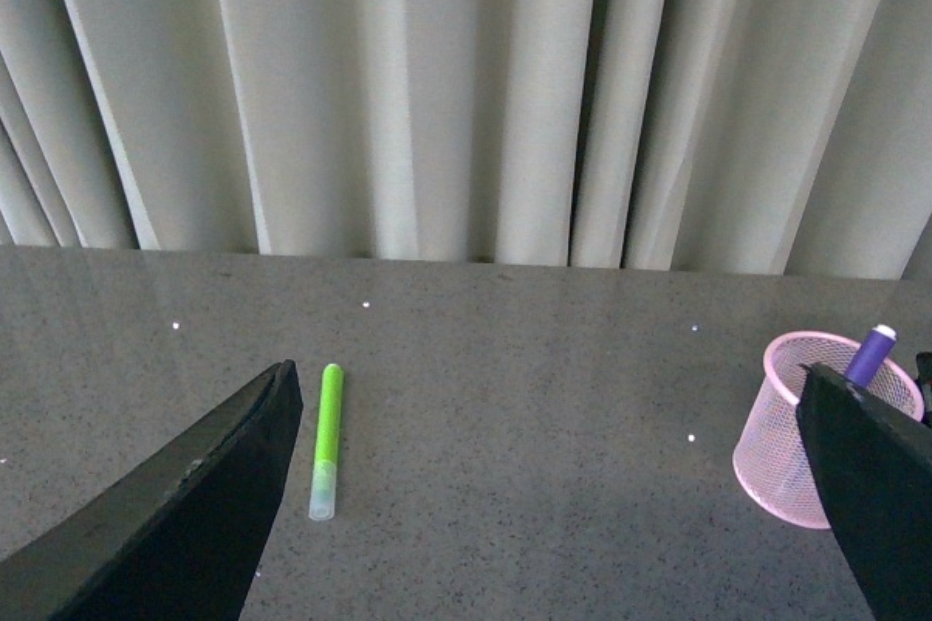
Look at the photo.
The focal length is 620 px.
Measured only along the gripper's pointing direction, how far away from the fingertips is the purple pen? 230 mm.
Tell me the sideways offset of the purple pen relative to the end effector. Right: 239 mm.
